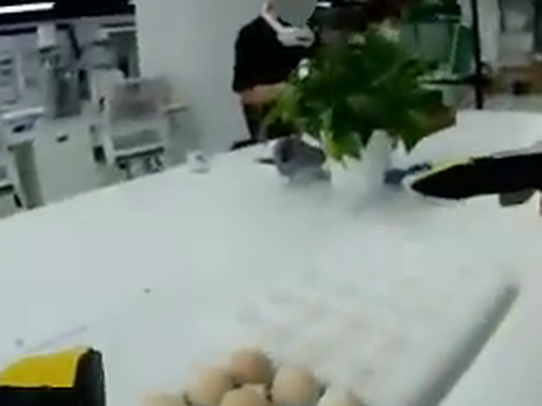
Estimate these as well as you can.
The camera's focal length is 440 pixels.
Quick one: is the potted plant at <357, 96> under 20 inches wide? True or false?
True.
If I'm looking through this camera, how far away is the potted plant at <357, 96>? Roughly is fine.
0.83 metres.
